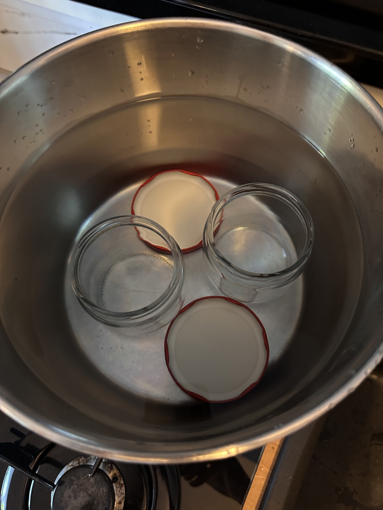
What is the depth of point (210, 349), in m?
0.291
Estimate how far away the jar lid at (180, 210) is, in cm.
32.7
